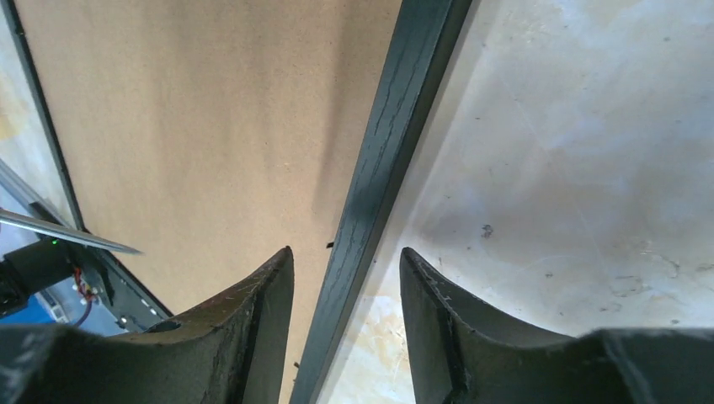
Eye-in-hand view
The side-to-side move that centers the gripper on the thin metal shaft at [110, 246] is 26.0 cm to the left.
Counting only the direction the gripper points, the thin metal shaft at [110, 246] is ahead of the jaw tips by 13.6 cm.
